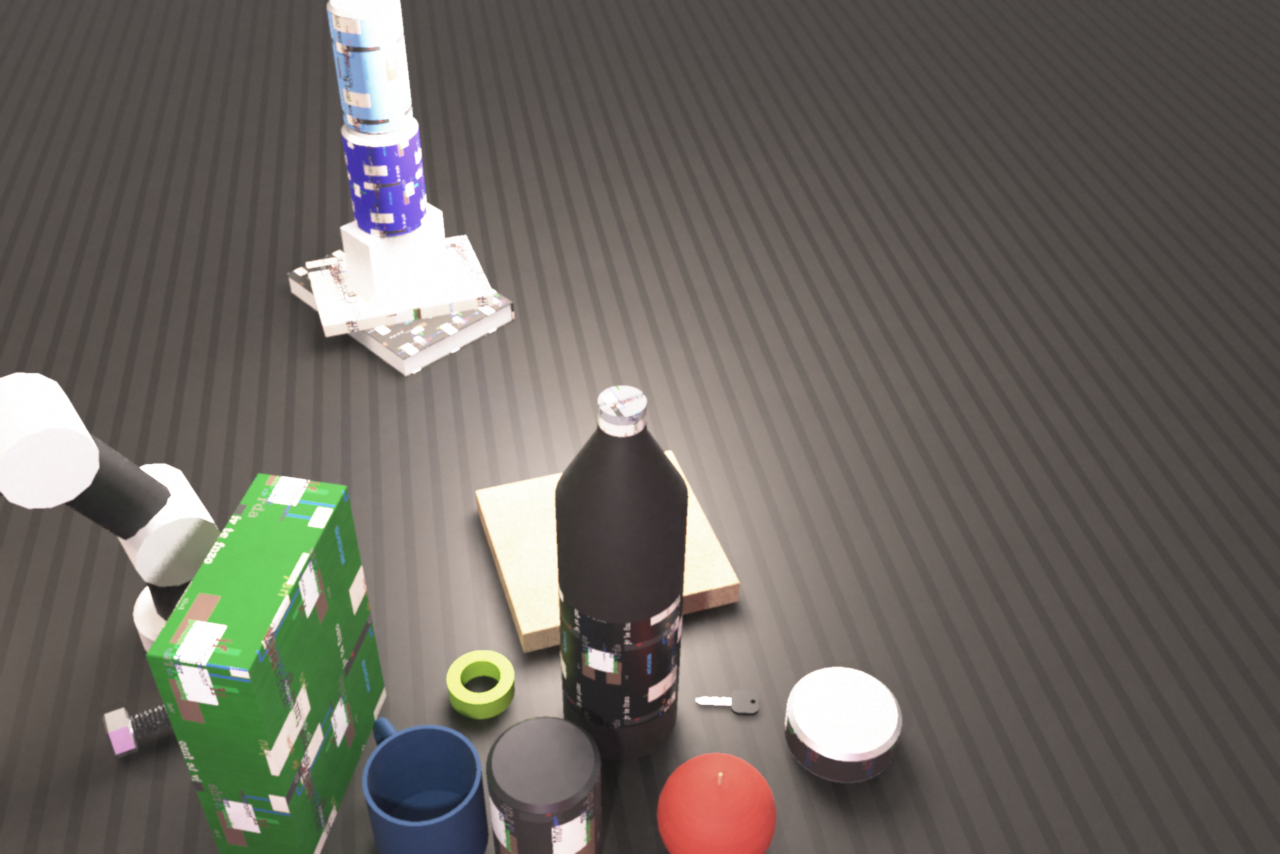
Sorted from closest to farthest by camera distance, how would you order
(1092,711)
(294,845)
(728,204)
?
(294,845)
(1092,711)
(728,204)

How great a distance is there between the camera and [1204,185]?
63.50 inches

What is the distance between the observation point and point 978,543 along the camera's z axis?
1.120m

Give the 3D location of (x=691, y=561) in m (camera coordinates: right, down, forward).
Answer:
(0.044, 0.114, 1.066)

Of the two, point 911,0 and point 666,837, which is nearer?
point 666,837

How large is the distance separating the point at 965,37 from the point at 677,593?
4.576 ft

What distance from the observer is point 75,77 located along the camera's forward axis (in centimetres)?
180.3

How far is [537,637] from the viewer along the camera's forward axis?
1.011 metres

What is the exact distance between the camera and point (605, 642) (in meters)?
0.856

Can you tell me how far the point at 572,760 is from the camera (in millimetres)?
812

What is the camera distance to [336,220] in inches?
59.78

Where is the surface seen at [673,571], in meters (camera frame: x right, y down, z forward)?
(0.022, 0.096, 0.834)

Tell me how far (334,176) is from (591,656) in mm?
939

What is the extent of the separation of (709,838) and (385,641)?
1.102 ft

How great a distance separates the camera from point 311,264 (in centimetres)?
137.4

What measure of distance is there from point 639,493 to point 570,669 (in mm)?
181

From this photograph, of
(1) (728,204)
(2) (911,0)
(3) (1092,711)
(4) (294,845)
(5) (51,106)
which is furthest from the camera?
(2) (911,0)

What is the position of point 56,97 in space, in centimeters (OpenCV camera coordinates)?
(-81.2, -45.9, 175.5)

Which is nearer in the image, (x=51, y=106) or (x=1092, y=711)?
(x=1092, y=711)

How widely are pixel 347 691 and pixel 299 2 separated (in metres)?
1.463

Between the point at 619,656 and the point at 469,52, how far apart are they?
50.07 inches

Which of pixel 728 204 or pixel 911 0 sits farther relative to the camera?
pixel 911 0

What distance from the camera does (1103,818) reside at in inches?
35.85
